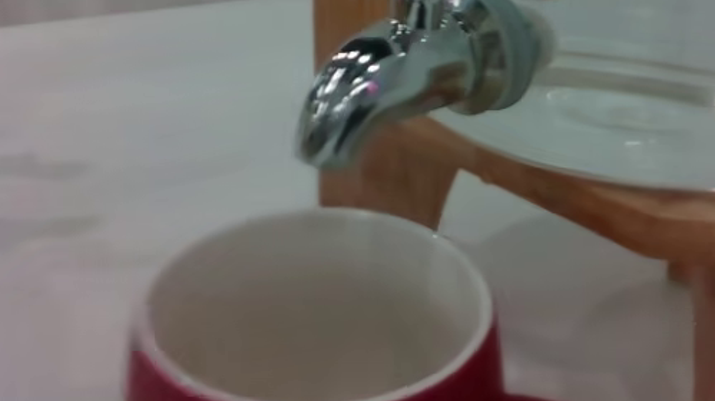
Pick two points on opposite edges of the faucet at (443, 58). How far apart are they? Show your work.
Real size ≈ 4.1 cm
Endpoints: (377, 23), (519, 99)
Size in the image = sqrt((519 - 377)^2 + (99 - 23)^2) = 161 px
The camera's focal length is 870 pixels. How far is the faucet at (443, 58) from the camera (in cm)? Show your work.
Depth = focal length * real size / size in the image = 870 * 4.1 / 161 = 22.2 cm
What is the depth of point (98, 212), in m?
0.399
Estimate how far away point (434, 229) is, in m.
0.327
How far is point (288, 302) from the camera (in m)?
0.225
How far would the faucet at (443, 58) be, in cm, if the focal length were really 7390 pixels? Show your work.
Depth = focal length * real size / size in the image = 7390 * 4.1 / 161 = 188.2 cm
